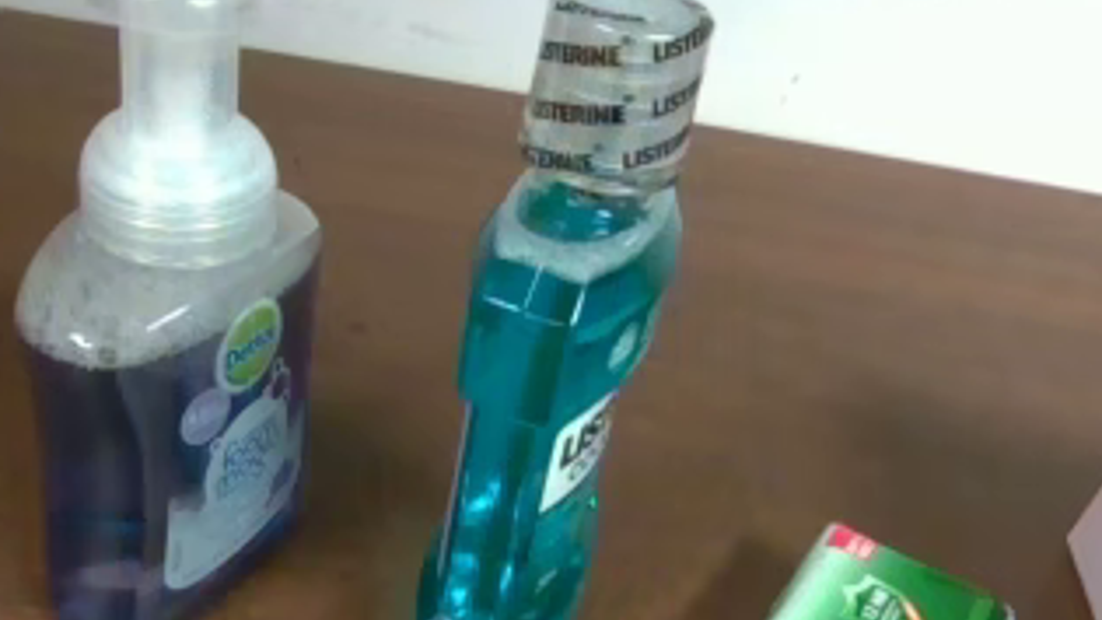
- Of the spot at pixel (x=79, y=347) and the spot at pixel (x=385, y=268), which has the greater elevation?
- It's the spot at pixel (x=79, y=347).
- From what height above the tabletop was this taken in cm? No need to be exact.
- The camera is at 24 cm.
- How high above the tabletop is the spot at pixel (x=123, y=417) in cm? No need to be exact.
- It's 8 cm up.
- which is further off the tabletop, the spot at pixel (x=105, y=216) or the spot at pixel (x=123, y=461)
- It's the spot at pixel (x=105, y=216).
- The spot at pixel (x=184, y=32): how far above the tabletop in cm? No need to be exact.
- Its height is 16 cm.
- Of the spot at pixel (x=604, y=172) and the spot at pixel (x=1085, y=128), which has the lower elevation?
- The spot at pixel (x=1085, y=128) is lower.
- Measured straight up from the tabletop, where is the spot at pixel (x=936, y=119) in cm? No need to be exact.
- Its height is 2 cm.
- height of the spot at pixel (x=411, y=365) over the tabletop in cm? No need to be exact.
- Its height is 0 cm.
